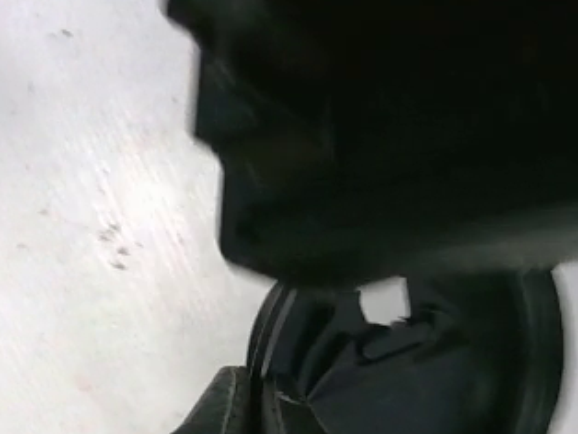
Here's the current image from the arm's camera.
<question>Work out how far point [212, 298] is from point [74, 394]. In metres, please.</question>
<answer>0.092 metres.</answer>
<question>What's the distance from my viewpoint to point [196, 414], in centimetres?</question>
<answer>11.3 centimetres.</answer>
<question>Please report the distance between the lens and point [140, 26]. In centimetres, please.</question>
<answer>35.1 centimetres.</answer>
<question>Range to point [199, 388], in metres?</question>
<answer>0.362 metres.</answer>
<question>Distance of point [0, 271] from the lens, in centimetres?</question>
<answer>36.8 centimetres.</answer>
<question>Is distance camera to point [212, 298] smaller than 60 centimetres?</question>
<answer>Yes.</answer>
